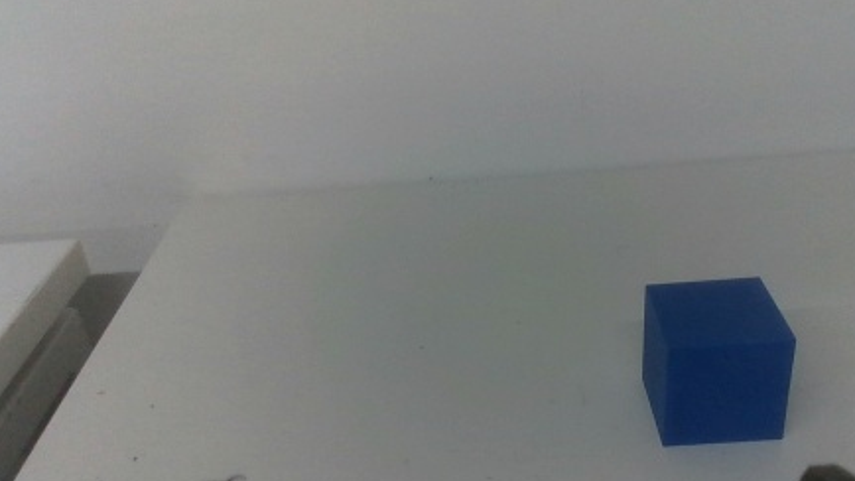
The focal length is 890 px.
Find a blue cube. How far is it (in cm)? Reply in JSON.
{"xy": [720, 342], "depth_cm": 34.8}
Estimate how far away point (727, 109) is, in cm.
60.2
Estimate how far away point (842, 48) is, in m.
0.583
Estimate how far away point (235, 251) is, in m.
0.544
